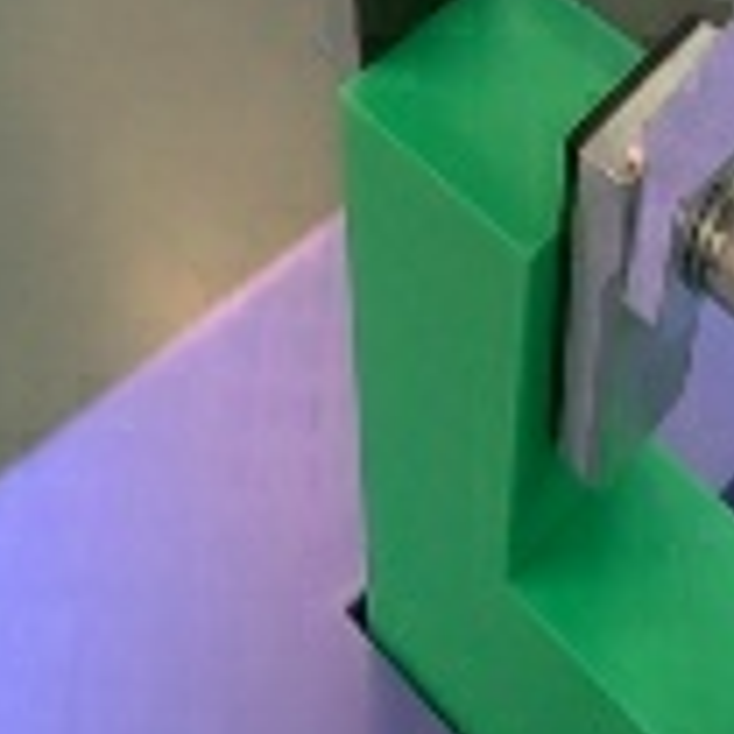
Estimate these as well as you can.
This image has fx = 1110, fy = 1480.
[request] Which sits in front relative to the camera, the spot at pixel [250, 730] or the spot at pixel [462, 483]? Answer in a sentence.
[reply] It looks like the spot at pixel [462, 483] is nearer.
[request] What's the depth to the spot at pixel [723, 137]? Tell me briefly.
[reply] Close to 0.108 m.
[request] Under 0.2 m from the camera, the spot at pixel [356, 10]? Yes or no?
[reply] Yes
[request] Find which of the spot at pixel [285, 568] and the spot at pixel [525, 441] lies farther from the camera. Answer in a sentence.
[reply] The spot at pixel [285, 568] lies farther out.
